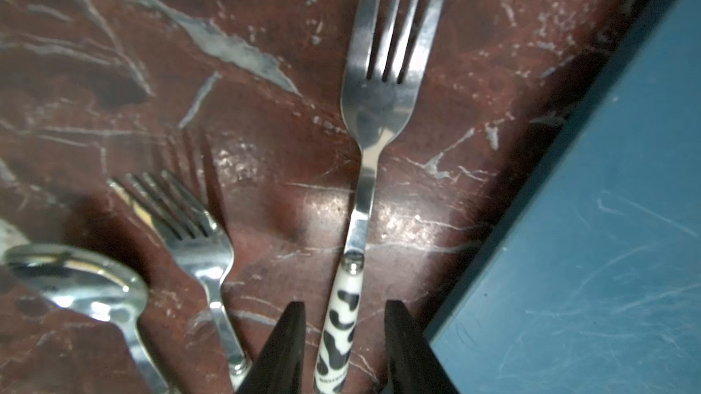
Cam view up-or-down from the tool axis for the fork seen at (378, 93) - Up.
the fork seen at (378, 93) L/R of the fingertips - Right.
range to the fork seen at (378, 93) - 8.3 centimetres.
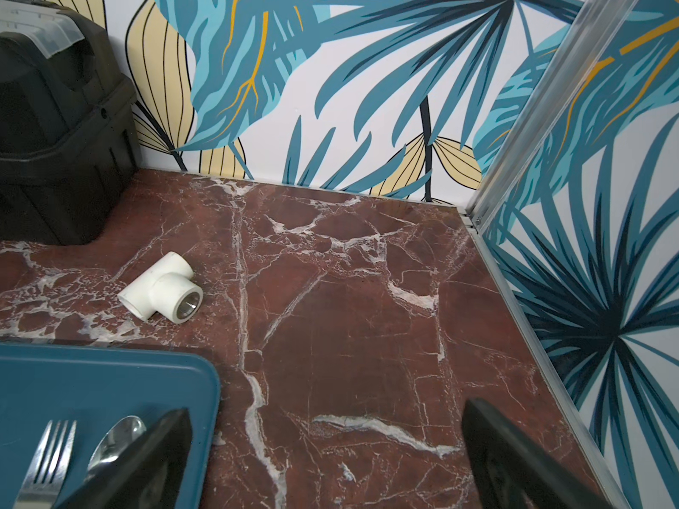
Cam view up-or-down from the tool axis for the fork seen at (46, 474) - Down.
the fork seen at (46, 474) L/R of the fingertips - Left.
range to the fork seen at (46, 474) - 19.4 centimetres.
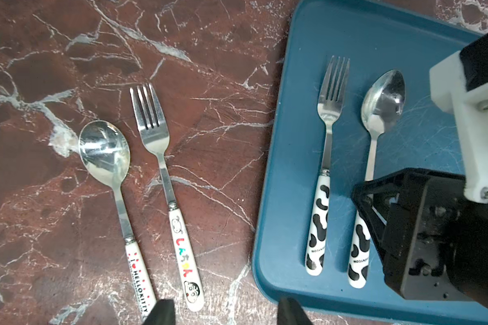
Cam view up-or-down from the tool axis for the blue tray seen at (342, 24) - Up.
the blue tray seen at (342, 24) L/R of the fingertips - Right.
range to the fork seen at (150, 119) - 23.3 centimetres.
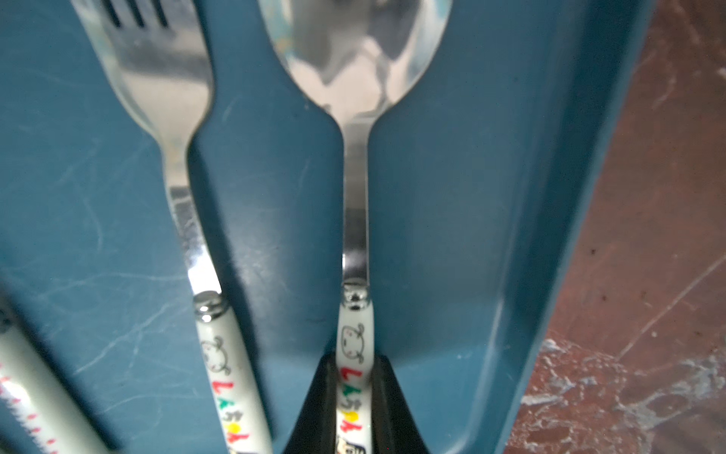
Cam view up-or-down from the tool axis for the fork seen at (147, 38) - Up.
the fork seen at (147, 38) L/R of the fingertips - Left.
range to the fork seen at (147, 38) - 5.5 centimetres.
